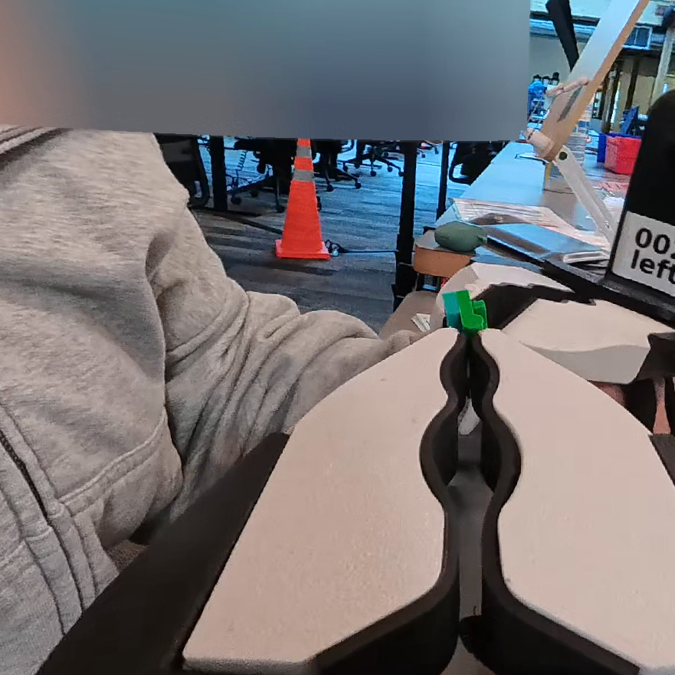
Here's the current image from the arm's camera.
The distance from the camera to point <647, 242> is 250 mm.
The distance from the camera to point <300, 319> is 404 mm.
The distance from the camera to point <666, 618> is 60 mm.
The distance from the camera to point <42, 440> is 233 mm.
